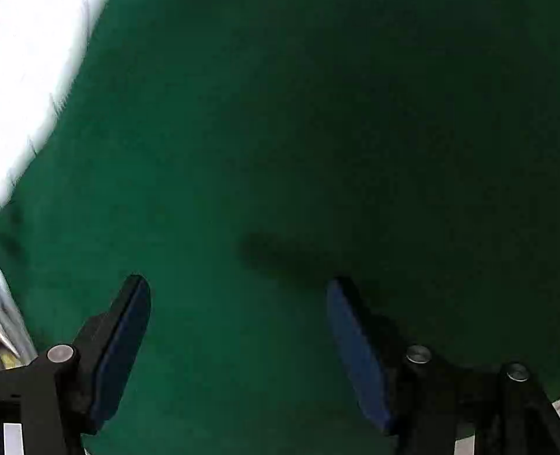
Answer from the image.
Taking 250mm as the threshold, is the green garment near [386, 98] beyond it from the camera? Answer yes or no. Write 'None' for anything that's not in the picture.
no
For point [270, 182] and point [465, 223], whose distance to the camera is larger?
point [270, 182]
